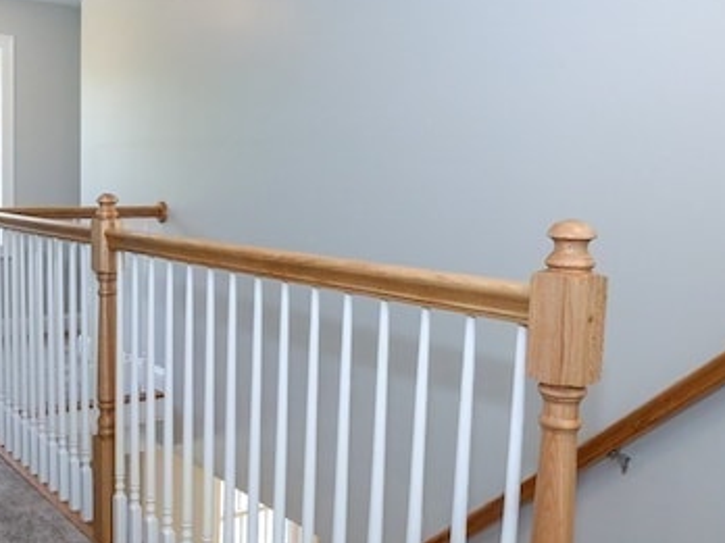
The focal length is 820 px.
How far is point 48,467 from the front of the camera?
2.83m

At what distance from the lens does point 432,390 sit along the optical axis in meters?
2.80

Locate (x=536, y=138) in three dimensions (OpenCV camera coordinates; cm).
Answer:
(51, -40, 250)

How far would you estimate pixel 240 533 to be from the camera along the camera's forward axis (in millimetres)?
3914

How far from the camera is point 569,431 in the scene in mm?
1295

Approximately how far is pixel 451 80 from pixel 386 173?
415 millimetres

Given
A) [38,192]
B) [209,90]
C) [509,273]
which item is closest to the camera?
[509,273]

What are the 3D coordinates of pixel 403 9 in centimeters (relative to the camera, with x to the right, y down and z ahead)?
(14, -92, 290)

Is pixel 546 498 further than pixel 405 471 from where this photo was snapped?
No

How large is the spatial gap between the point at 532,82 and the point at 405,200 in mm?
617

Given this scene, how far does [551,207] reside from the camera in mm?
2473

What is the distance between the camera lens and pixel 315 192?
10.8 ft

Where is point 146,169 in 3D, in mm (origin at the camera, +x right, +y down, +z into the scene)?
(-1218, -578, 4484)

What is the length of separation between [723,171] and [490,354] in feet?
2.82

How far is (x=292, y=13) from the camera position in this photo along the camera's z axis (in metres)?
3.37

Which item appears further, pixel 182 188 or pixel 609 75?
pixel 182 188

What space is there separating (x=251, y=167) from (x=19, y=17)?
2.95 metres

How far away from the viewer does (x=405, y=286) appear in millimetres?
1477

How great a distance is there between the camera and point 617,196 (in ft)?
7.59

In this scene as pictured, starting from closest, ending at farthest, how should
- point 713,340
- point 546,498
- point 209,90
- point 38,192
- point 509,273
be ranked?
point 546,498
point 713,340
point 509,273
point 209,90
point 38,192

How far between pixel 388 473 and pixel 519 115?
1314 mm

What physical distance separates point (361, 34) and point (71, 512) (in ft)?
6.55

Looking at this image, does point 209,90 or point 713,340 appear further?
point 209,90
